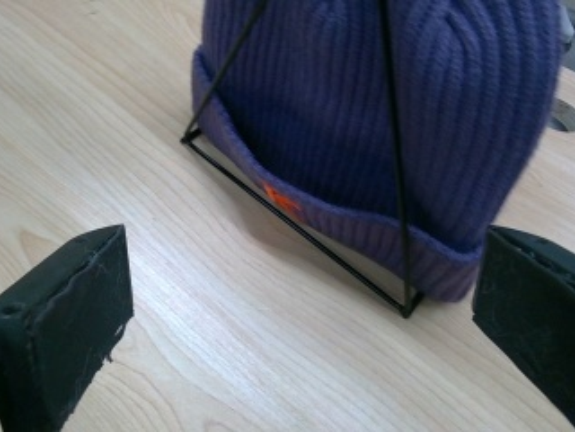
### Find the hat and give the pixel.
(x=374, y=108)

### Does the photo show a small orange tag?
Yes.

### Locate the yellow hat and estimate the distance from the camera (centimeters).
I can't find the yellow hat in this picture.

